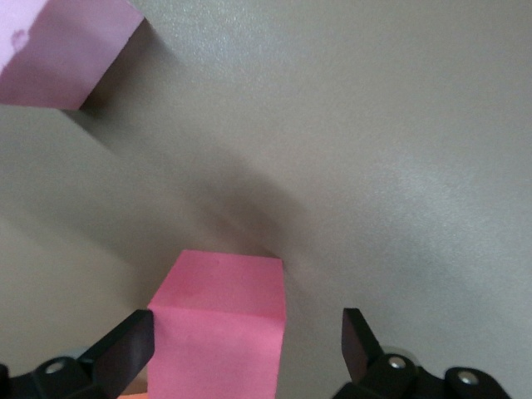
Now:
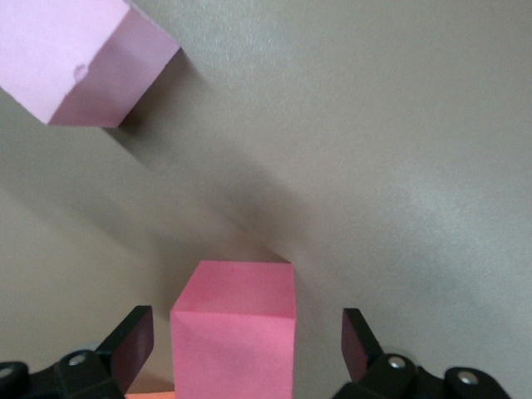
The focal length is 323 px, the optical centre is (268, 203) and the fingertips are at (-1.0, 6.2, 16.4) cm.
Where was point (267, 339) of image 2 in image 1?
[253, 339]
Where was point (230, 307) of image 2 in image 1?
[214, 303]
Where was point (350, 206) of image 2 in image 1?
[336, 190]
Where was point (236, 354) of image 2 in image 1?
[219, 354]
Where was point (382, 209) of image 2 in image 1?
[370, 192]
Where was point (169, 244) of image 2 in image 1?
[144, 235]
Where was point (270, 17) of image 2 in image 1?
out of view
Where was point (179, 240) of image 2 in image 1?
[155, 231]
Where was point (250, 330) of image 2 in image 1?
[235, 329]
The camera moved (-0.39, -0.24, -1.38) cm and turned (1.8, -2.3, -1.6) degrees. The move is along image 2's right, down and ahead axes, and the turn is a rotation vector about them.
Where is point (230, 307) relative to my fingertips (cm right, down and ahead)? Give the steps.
In image 1: (214, 303)
Lens distortion: small
With the camera's turn undone = (214, 303) rotated by (-1.8, 2.3, 1.6) degrees = (224, 312)
Parallax in x = 224 − 230 = -6 px, too small to triangulate
Depth ≈ 15.5 cm
Right of the camera = (x − centre x) × depth / focal length = (230 − 268) × 15.5 / 323 = -1.8 cm
Down from the camera = (y − centre y) × depth / focal length = (307 − 203) × 15.5 / 323 = 5.0 cm
Offset = (right, down, depth) − fingertips = (-1.8, 5.0, 15.5) − (-1.0, 6.2, 16.4) = (-0.8, -1.2, -0.9) cm
Between the fingers? maybe
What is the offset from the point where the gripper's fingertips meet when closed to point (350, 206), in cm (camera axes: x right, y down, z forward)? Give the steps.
In image 1: (336, 190)
Lens distortion: small
With the camera's turn undone = (336, 190) rotated by (-1.8, 2.3, 1.6) degrees = (350, 202)
Parallax in y = 202 − 206 = -4 px, too small to triangulate
Depth ≈ 19.5 cm
Right of the camera = (x − centre x) × depth / focal length = (350 − 268) × 19.5 / 323 = 5.0 cm
Down from the camera = (y − centre y) × depth / focal length = (206 − 203) × 19.5 / 323 = 0.2 cm
Offset = (right, down, depth) − fingertips = (5.0, 0.2, 19.5) − (-1.0, 6.2, 16.4) = (6.0, -6.0, 3.1) cm
Between the fingers? no
